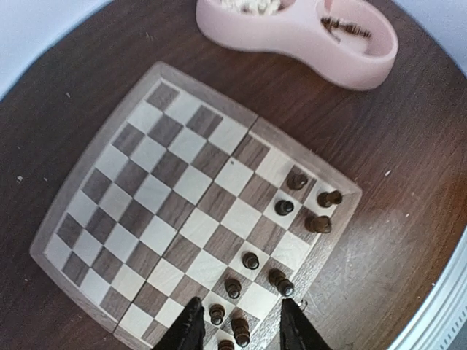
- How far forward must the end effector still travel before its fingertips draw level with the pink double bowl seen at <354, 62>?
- about 23.7 centimetres
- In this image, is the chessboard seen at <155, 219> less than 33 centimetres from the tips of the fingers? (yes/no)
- yes
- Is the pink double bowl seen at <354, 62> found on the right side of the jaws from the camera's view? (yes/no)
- yes
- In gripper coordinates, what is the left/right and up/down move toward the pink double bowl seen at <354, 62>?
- right 13.9 centimetres / up 11.6 centimetres
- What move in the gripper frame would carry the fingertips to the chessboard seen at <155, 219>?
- left 8.7 centimetres / down 4.3 centimetres / forward 13.3 centimetres
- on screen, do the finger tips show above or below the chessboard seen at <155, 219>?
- below
